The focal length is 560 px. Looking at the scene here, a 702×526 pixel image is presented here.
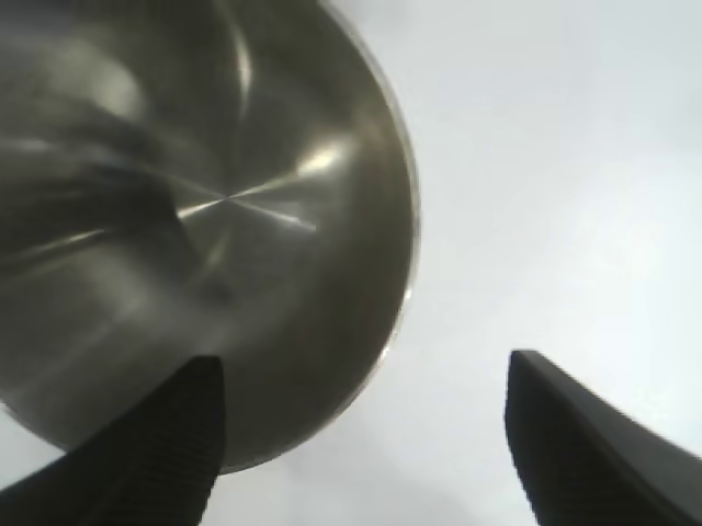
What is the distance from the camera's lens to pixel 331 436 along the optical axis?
320 millimetres

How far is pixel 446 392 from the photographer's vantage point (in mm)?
308

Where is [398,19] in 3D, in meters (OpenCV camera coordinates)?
(0.022, -0.115, 0.280)

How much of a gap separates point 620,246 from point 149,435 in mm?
258

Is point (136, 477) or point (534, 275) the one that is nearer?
point (136, 477)

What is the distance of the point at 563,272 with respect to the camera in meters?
0.289

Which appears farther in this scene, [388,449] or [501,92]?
[388,449]

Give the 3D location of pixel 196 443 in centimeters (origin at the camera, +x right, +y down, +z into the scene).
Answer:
(-2.9, 3.5, 10.2)

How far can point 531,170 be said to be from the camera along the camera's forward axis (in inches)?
11.14

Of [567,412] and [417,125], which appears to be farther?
[417,125]

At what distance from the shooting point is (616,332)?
29.1 cm

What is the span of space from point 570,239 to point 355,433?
0.157 m

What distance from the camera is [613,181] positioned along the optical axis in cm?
27.8

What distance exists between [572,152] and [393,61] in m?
0.099

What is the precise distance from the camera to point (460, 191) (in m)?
0.289

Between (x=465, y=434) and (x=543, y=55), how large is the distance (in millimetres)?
201

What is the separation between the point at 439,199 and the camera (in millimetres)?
292

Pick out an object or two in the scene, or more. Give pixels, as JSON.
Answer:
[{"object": "rice container", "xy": [199, 219]}]
